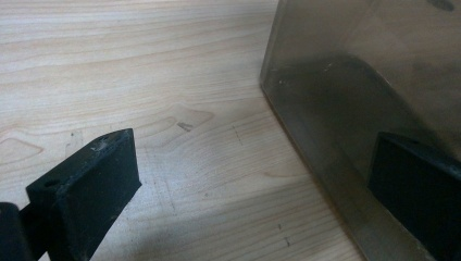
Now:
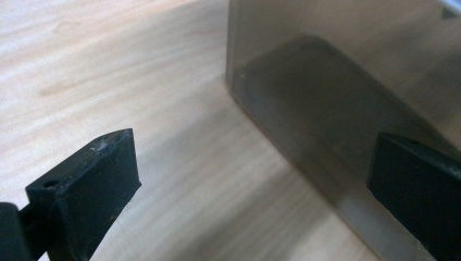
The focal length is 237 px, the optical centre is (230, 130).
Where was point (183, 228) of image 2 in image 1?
out of view
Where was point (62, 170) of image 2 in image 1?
on the gripper
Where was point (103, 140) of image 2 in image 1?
on the gripper
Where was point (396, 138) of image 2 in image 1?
on the gripper
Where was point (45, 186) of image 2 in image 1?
on the gripper
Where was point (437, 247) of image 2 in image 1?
on the gripper
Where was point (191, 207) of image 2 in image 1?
out of view
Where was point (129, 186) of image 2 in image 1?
on the gripper
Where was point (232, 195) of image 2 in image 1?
out of view
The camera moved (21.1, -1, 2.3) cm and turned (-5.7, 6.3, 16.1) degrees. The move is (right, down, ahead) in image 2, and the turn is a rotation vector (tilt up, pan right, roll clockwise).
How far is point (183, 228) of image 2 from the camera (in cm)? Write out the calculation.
Match in image 1: out of view, so can't triangulate
Depth by eye ≈ 13.4 cm
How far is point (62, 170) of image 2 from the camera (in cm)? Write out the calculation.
Match in image 1: it moves with the camera, so can't triangulate
Depth by eye ≈ 6.0 cm
